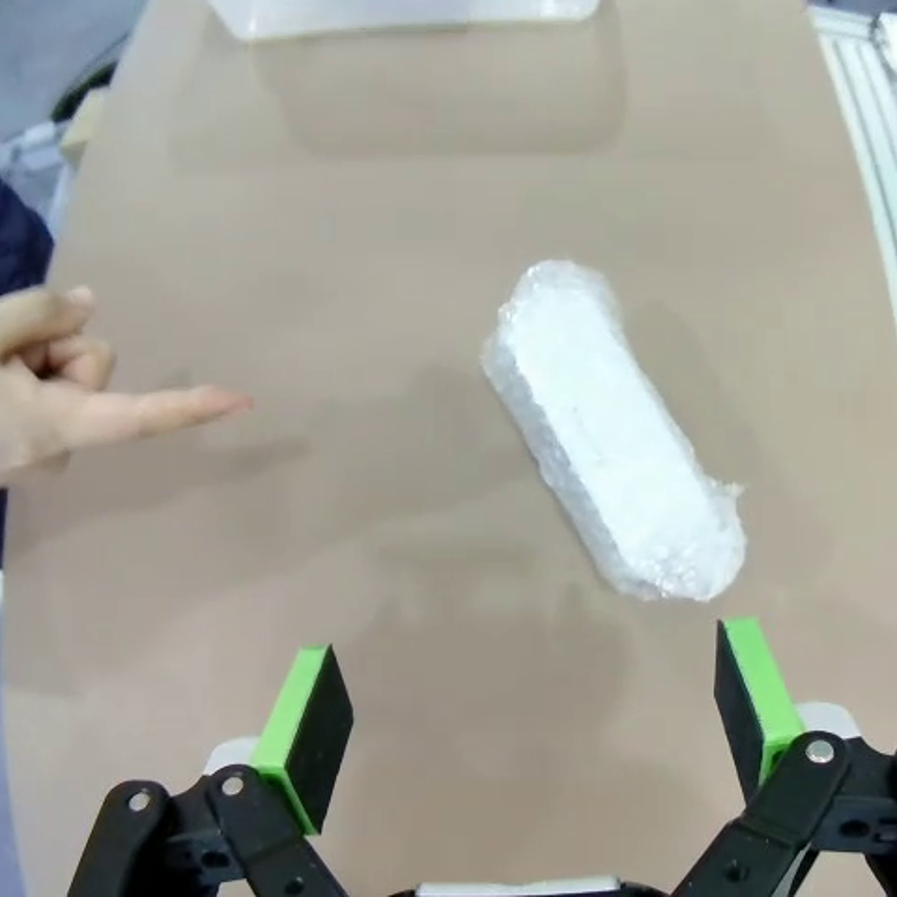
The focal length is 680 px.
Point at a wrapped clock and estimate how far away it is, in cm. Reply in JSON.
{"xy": [613, 430], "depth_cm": 30.5}
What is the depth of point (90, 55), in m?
1.542
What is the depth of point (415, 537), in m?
0.370
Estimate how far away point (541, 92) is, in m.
0.432
